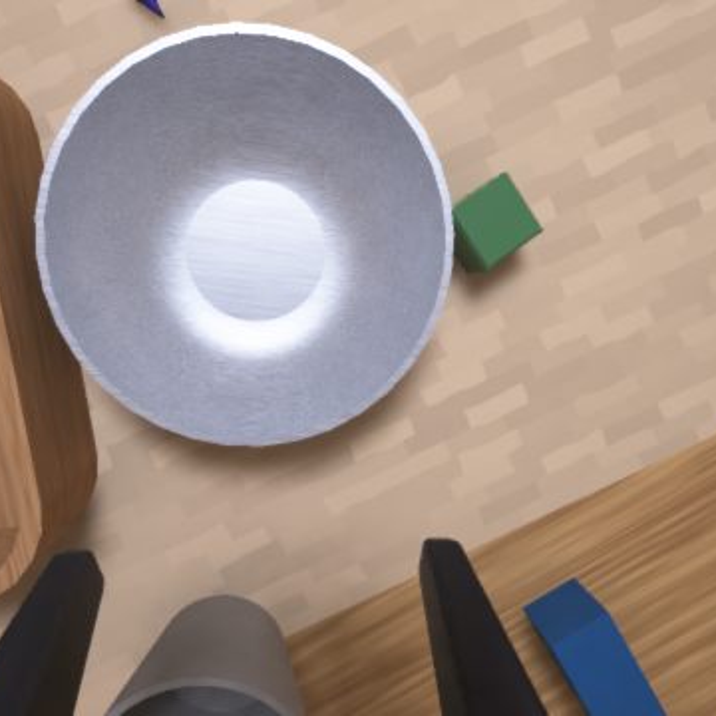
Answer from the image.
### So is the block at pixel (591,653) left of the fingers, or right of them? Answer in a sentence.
To center on the block at pixel (591,653), the arm must translate right.

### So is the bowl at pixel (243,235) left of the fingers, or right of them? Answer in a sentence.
To center on the bowl, the arm must translate left.

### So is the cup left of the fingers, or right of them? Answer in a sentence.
To center on the cup, the arm must translate left.

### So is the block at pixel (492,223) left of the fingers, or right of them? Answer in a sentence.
To center on the block at pixel (492,223), the arm must translate right.

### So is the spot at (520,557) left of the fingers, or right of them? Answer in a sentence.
To center on the spot at (520,557), the arm must translate right.

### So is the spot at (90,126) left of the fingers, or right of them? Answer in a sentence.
To center on the spot at (90,126), the arm must translate left.

